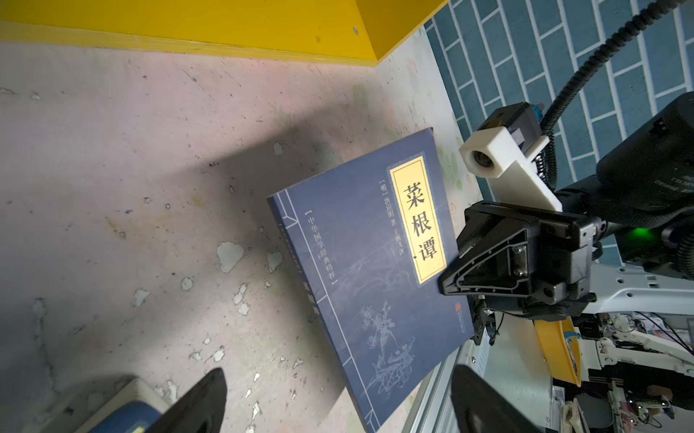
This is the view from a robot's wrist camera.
Input: For my depth test, please say which of the point at (191, 324) and the point at (290, 127) is the farther object.
A: the point at (191, 324)
B: the point at (290, 127)
Output: B
Input: For my depth test, please say which of the point at (324, 418) and the point at (326, 235) is the farther object.
A: the point at (324, 418)
B: the point at (326, 235)
Output: A
Input: For my depth test, please say which of the point at (65, 351) and the point at (489, 236) is the farther object.
A: the point at (65, 351)
B: the point at (489, 236)
Output: B
Input: Estimate the camera's range to the point at (482, 281).
A: 0.14 m
B: 0.20 m
Output: B
